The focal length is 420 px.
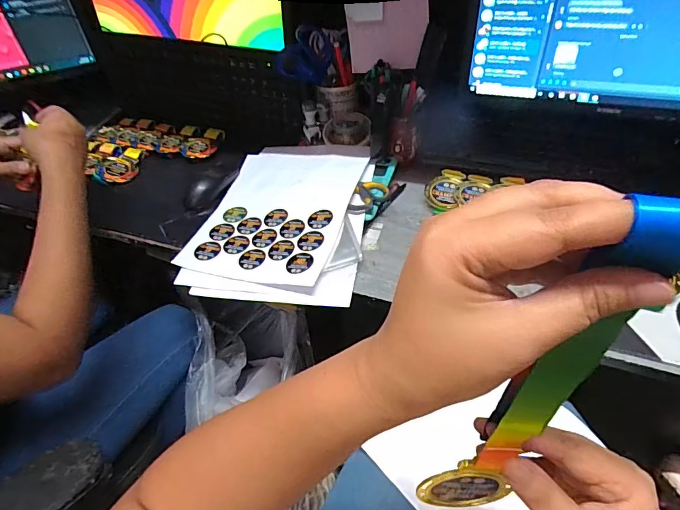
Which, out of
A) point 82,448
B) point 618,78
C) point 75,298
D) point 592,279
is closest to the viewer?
point 592,279

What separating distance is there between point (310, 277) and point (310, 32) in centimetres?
40.3

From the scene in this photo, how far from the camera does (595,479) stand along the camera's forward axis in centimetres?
24.6

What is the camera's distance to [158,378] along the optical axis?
684 mm

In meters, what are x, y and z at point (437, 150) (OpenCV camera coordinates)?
(0.159, -0.171, 0.685)

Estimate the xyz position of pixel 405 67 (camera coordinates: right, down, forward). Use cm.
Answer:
(10.5, -30.1, 67.5)

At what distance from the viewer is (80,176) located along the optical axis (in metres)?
0.549

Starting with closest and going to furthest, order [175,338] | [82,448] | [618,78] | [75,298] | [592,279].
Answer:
[592,279] < [82,448] < [75,298] < [618,78] < [175,338]

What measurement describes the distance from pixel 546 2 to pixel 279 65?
1.305 feet

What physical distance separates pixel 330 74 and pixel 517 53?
0.296m

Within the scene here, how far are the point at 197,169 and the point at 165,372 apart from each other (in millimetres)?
350

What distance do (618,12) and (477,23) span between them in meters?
0.180

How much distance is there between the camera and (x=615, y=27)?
1.866 ft

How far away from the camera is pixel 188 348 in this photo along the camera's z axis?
0.731m

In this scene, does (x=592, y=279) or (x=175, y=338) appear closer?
(x=592, y=279)

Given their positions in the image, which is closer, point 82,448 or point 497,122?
point 82,448

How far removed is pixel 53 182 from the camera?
512mm

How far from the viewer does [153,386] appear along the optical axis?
0.677m

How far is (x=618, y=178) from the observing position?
624 millimetres

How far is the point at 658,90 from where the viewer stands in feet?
1.925

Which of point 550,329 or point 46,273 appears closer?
point 550,329

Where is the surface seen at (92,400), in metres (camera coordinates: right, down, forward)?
(-0.361, 0.213, 0.612)

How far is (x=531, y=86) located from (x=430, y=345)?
616 mm
